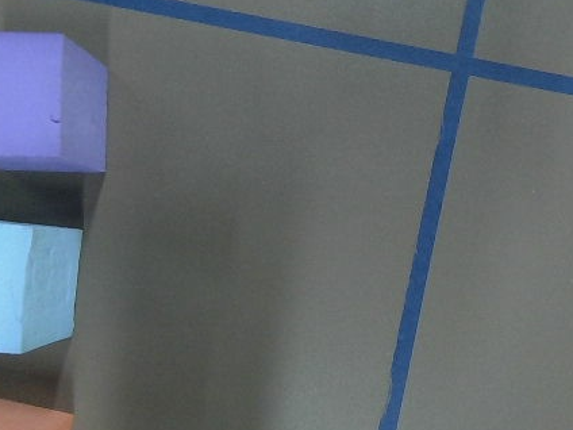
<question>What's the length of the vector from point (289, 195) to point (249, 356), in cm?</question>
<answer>The distance is about 9.5cm.</answer>
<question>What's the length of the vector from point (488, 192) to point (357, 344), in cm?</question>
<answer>The distance is about 11.4cm.</answer>
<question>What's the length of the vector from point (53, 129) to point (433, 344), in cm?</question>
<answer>The distance is about 22.9cm.</answer>
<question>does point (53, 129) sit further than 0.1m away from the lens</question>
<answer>yes</answer>
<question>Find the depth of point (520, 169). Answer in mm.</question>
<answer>It's 348mm away.</answer>
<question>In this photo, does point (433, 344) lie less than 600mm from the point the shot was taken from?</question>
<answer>yes</answer>
